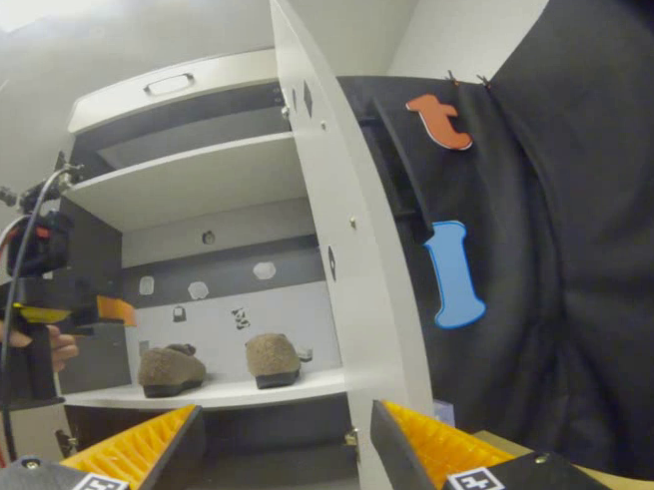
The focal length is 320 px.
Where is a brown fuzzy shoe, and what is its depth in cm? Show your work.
Location: (271, 351)
Endpoints: (248, 363), (298, 357)
Span in the image = sqrt((298 - 248)^2 + (363 - 357)^2) = 50 px
Actual span ≈ 7.1 cm
Distance from the camera = focal length * actual span / span in the image = 320 * 7.1 / 50 = 45.4 cm
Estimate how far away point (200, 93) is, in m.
0.535
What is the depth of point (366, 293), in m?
0.206
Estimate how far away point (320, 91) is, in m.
0.213
